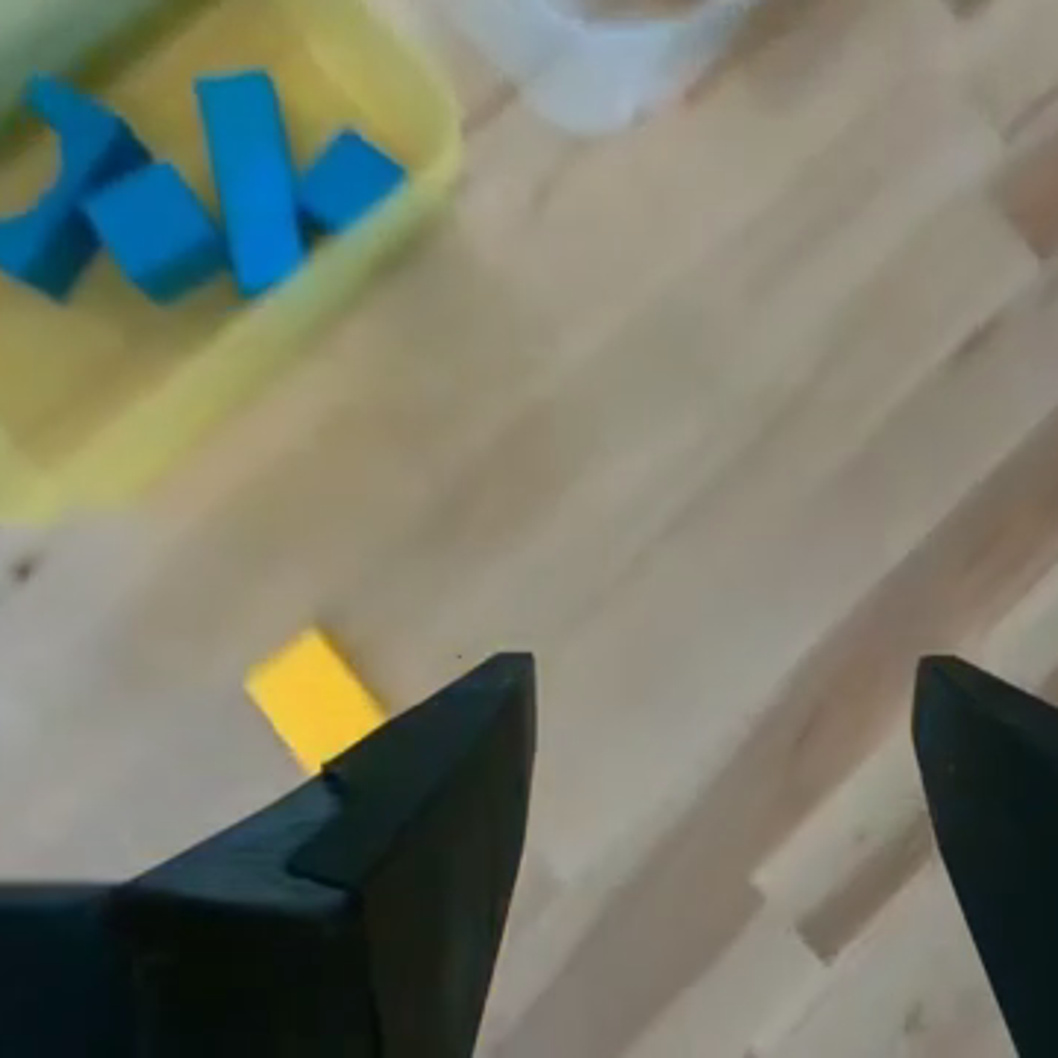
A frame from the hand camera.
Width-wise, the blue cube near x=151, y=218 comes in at 3.2 cm.
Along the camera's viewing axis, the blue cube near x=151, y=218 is 29.8 cm out.
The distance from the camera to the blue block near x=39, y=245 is 29.4 cm.
